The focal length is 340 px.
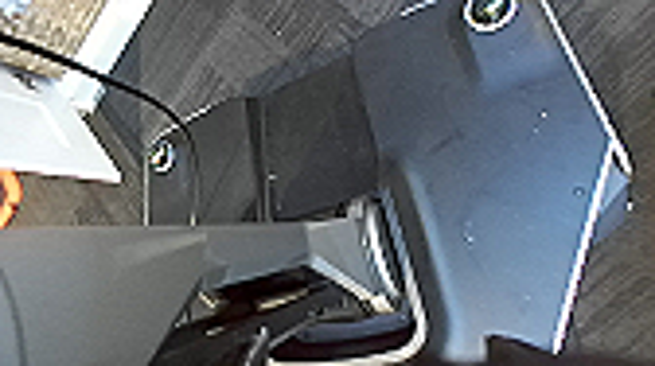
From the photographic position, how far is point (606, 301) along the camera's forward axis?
1.753 ft

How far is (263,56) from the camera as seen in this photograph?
726 mm

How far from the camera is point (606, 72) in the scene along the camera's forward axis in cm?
56.0

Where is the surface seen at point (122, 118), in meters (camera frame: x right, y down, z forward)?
(-0.531, -0.183, 0.923)

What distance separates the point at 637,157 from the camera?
53.6cm

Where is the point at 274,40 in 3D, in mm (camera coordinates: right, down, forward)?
(-92, -309, 722)

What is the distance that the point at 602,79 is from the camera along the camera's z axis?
1.839 ft

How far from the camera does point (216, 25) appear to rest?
2.505ft

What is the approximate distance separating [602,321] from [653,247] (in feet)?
0.450

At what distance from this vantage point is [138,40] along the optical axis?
2.839ft

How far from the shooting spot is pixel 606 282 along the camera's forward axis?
536 mm

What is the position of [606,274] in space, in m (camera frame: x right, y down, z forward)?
(0.457, 0.141, 0.537)

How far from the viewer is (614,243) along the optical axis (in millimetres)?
537
